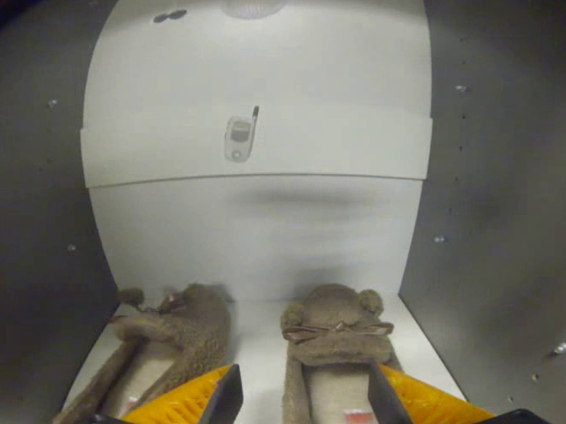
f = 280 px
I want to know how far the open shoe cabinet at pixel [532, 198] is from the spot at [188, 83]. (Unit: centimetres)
27.6 centimeters
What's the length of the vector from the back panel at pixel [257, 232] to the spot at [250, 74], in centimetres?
17.2 centimeters
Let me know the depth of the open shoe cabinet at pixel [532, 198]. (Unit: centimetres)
10.6 centimeters
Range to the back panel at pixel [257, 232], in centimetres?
27.0 centimeters
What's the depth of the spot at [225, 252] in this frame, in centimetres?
27.8 centimeters
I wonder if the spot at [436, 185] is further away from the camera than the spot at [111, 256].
no
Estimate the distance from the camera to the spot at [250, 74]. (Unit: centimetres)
22.3 centimeters
